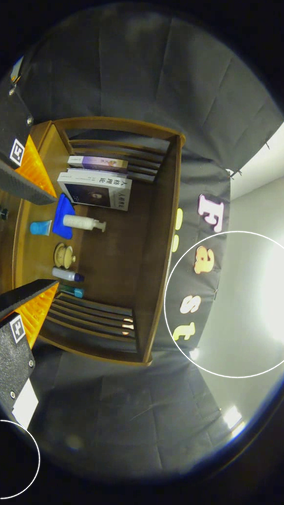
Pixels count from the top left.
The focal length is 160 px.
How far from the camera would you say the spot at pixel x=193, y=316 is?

131.3 cm.

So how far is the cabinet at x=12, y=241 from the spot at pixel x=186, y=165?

124.3 cm.

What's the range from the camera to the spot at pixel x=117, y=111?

65.9 cm.

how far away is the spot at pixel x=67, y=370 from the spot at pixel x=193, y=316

124.9 cm.

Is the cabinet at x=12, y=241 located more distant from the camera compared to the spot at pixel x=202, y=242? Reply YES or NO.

NO.

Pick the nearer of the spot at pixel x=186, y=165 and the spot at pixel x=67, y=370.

The spot at pixel x=67, y=370.

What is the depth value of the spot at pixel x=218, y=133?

76.3 cm.

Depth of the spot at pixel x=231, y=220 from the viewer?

250.5 cm.

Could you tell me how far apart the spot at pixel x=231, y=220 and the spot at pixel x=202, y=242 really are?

194.2 cm.

